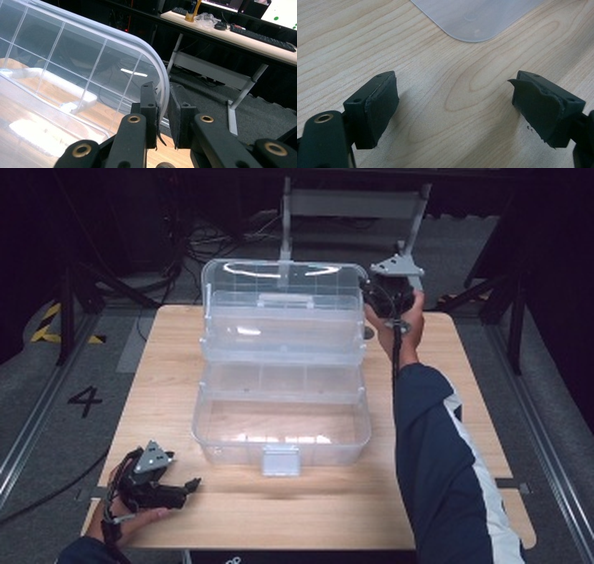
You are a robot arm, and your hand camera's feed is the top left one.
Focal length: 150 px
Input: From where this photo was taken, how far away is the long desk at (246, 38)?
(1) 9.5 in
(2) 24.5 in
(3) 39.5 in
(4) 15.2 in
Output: (3)
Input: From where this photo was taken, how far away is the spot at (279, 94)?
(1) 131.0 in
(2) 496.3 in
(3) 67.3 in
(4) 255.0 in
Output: (3)
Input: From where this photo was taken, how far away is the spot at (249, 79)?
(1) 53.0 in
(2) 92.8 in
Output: (1)
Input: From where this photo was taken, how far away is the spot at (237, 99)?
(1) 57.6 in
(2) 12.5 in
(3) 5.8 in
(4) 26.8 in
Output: (1)
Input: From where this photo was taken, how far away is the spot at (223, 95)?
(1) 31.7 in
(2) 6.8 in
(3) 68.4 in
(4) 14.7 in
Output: (3)
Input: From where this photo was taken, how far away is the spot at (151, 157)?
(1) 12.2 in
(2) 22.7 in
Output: (1)
